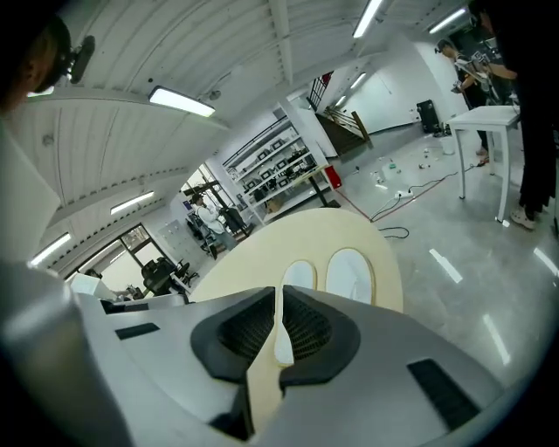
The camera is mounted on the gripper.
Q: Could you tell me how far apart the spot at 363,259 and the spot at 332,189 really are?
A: Approximately 3.05 meters
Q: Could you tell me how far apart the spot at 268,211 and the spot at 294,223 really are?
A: Approximately 3.11 meters
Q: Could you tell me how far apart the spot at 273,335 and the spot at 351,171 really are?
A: Approximately 3.82 meters
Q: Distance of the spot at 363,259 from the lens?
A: Approximately 0.26 meters
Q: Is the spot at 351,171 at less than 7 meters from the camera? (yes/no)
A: Yes
